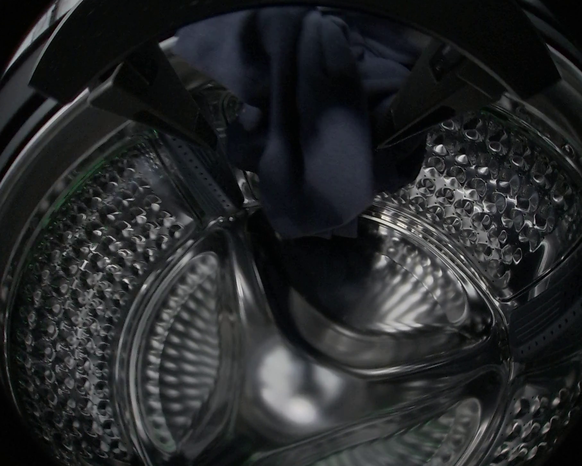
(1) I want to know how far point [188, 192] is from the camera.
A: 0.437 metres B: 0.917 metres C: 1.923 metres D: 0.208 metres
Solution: D
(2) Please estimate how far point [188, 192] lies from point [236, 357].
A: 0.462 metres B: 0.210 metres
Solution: B
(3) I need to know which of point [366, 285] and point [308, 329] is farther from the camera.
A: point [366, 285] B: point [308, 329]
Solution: A
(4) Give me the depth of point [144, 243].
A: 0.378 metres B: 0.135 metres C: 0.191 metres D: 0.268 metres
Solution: C
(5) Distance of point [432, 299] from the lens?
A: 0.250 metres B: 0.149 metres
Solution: B
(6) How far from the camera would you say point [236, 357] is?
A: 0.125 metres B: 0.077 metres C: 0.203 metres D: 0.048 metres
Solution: A
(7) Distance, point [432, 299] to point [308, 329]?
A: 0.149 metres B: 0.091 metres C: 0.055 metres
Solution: A
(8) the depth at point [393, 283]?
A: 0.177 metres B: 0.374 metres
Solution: A
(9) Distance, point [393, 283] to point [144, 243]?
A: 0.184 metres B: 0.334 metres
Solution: B
